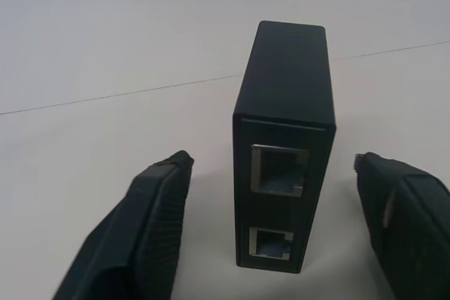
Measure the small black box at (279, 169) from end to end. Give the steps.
Real size ≈ 8.0 cm
Edges: (270, 269), (294, 23)
Apparent size = sqrt((294 - 270)^2 + (269 - 23)^2) = 247 px
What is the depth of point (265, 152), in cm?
7.3
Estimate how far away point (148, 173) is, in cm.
7.8
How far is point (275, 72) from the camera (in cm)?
8.6
